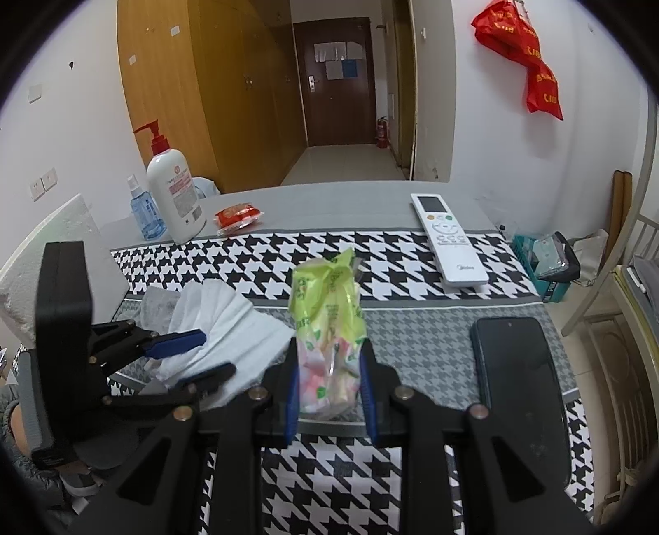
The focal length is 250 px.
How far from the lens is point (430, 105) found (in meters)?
1.17

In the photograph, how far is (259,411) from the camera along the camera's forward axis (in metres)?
0.07

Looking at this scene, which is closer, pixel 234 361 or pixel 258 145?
pixel 234 361

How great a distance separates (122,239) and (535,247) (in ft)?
5.76

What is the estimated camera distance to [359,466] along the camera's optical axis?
131 millimetres

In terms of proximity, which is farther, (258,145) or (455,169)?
(258,145)

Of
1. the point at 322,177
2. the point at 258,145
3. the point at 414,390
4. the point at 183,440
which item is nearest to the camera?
the point at 183,440

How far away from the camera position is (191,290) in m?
0.23

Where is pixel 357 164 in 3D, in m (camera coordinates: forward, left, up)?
(2.663, -0.313, 1.322)

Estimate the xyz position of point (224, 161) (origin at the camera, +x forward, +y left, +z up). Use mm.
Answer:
(1344, 651, 735)

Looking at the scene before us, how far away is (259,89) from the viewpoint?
5.413 ft

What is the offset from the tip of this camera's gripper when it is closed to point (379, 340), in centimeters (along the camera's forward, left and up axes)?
(7.2, -4.0, -1.3)

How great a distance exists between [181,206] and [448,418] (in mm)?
395

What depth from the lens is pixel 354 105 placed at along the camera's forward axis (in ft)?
9.66

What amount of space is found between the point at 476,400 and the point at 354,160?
3.06m

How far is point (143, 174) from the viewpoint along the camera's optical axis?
124.5 cm

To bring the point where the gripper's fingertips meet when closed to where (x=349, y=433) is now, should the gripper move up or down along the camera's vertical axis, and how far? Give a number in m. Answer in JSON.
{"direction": "down", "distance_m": 0.068}

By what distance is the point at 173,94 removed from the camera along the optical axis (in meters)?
0.92

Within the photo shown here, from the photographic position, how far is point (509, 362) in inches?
6.08

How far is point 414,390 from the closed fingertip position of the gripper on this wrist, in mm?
57

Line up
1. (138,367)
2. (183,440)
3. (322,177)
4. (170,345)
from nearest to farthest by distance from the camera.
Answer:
(183,440) < (170,345) < (138,367) < (322,177)

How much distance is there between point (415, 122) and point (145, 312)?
2.00 m

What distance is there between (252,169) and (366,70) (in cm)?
243.1

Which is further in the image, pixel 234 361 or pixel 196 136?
pixel 196 136

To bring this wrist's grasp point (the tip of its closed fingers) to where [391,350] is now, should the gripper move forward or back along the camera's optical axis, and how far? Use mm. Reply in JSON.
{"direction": "forward", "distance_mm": 65}

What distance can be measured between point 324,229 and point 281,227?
2.47 inches

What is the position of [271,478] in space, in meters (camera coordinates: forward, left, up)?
(0.127, 0.039, -0.133)
